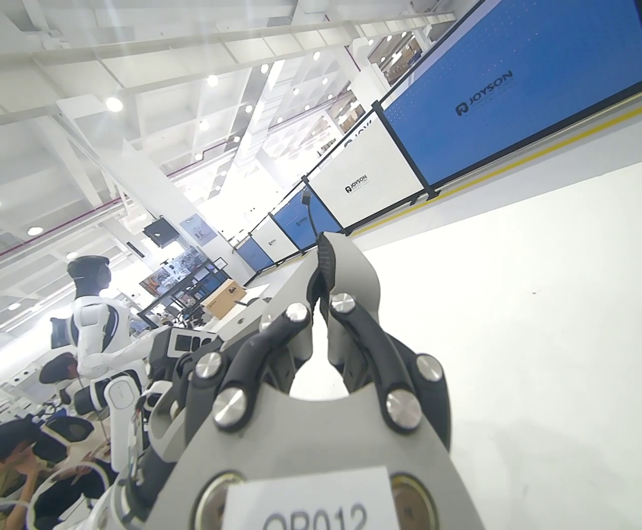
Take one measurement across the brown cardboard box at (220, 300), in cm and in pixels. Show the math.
Real size: about 27.1 cm
Edges: (209, 312), (238, 284)
Apparent size = sqrt((238 - 209)^2 + (312 - 284)^2) = 40 px
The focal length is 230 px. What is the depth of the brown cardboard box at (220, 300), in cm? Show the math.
Distance = focal length * real size / apparent size = 230 * 27.1 / 40 = 155.8 cm
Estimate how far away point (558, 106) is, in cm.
150.1
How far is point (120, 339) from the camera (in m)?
1.163
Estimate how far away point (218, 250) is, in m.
4.485
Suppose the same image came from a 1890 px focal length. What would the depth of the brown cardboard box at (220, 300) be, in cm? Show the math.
Distance = focal length * real size / apparent size = 1890 * 27.1 / 40 = 1280.5 cm
